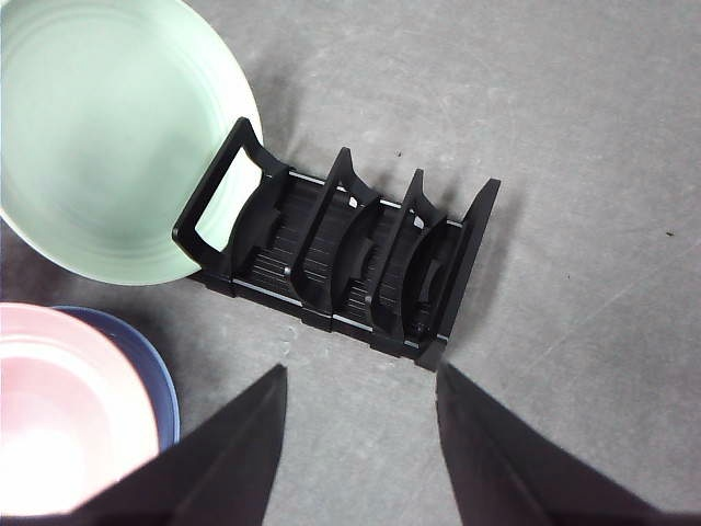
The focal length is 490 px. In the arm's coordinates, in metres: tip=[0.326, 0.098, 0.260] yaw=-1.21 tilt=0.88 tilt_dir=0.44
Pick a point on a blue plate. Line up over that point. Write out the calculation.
Blue plate: at (127, 339)
Going straight down, the gripper lands at: (390, 478)
Error right in the picture ≈ -0.180 m
Error up in the picture ≈ 0.086 m
Picture right, in the arm's axes = (cos(yaw), sin(yaw)) = (cos(-1.21), sin(-1.21)) = (0.353, -0.936)
Picture up, in the arm's axes = (-sin(yaw), cos(yaw)) = (0.936, 0.353)
Move = error right × picture right + error up × picture up = -0.180 × (0.353, -0.936) + 0.086 × (0.936, 0.353) = (0.017, 0.199) m
Goal = tip + move = (0.326, 0.098) + (0.017, 0.199) = (0.343, 0.297) m
Length of the move = √(0.017² + 0.199²) = 0.200 m
Lined up before moving (within 0.02 m)? 0.200 ≥ 0.02, so no
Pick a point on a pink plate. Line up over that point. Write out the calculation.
Pink plate: at (77, 413)
Going straight down, the gripper lands at: (390, 478)
Error right in the picture ≈ -0.212 m
Error up in the picture ≈ 0.038 m
Picture right, in the arm's axes = (cos(yaw), sin(yaw)) = (cos(-1.21), sin(-1.21)) = (0.353, -0.936)
Picture up, in the arm's axes = (-sin(yaw), cos(yaw)) = (0.936, 0.353)
Move = error right × picture right + error up × picture up = -0.212 × (0.353, -0.936) + 0.038 × (0.936, 0.353) = (-0.039, 0.212) m
Goal = tip + move = (0.326, 0.098) + (-0.039, 0.212) = (0.287, 0.310) m
Length of the move = √((-0.039)² + 0.212²) = 0.216 m
Lined up before moving (within 0.02 m)? 0.216 ≥ 0.02, so no
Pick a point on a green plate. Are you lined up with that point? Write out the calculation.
Green plate: at (125, 93)
Going straight down, the gripper lands at: (390, 478)
Error right in the picture ≈ -0.175 m
Error up in the picture ≈ 0.234 m
Picture right, in the arm's axes = (cos(yaw), sin(yaw)) = (cos(-1.21), sin(-1.21)) = (0.353, -0.936)
Picture up, in the arm's axes = (-sin(yaw), cos(yaw)) = (0.936, 0.353)
Move = error right × picture right + error up × picture up = -0.175 × (0.353, -0.936) + 0.234 × (0.936, 0.353) = (0.157, 0.246) m
Goal = tip + move = (0.326, 0.098) + (0.157, 0.246) = (0.483, 0.344) m
Length of the move = √(0.157² + 0.246²) = 0.292 m
Lined up (within 0.02 m)? 0.292 ≥ 0.02, so no
